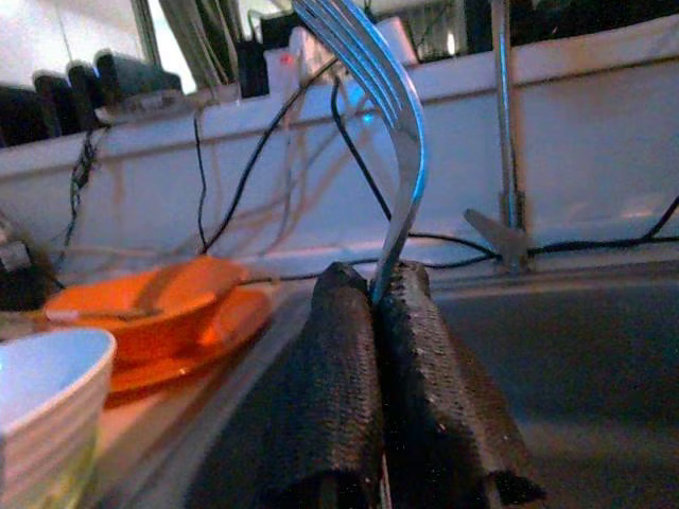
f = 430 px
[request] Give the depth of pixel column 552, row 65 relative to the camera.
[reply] 42.8 centimetres.
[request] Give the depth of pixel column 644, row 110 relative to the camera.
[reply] 42.9 centimetres.
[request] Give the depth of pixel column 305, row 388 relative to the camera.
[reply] 6.0 centimetres.
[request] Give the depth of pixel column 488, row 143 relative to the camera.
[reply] 46.5 centimetres.
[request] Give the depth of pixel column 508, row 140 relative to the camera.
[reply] 42.7 centimetres.
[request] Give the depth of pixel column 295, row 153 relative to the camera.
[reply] 51.7 centimetres.
